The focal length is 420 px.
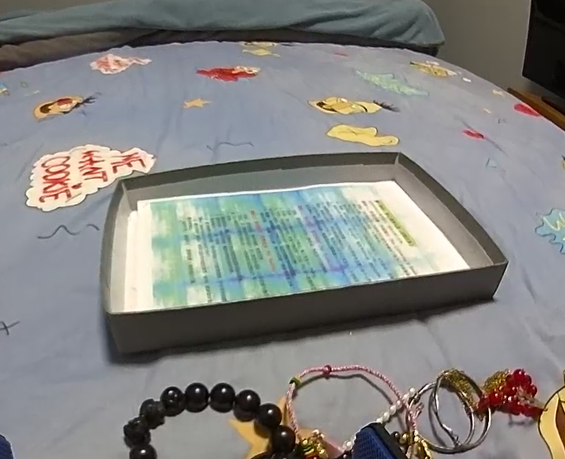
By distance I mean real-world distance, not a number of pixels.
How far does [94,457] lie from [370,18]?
53.84 inches

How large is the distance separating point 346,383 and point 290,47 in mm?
1051

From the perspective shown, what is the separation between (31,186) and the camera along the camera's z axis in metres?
0.417

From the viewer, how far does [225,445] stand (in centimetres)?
20.3

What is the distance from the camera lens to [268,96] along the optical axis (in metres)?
0.706

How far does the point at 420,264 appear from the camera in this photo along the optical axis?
342mm

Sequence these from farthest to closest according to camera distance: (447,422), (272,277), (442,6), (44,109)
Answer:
(442,6), (44,109), (272,277), (447,422)

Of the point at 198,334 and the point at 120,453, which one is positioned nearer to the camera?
the point at 120,453

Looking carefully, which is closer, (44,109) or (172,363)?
(172,363)

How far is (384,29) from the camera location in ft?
4.028

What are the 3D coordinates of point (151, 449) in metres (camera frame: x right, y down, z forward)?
(-0.063, 0.111, 0.185)

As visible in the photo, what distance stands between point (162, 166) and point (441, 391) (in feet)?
1.211

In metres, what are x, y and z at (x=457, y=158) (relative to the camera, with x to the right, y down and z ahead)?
(0.246, -0.106, 0.550)

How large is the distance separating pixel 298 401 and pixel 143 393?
0.301 ft

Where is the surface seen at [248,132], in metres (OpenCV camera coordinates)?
(-0.041, -0.131, 0.559)

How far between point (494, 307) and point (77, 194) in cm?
40.8

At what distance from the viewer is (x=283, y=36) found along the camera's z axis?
1.186 metres

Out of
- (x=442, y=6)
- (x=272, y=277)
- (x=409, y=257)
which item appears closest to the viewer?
(x=272, y=277)

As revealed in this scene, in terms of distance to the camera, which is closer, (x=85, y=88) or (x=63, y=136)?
(x=63, y=136)

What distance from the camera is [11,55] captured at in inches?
37.04

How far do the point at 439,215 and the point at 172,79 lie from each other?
602mm

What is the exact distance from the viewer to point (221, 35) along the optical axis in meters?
1.151

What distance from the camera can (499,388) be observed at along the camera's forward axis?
239 millimetres
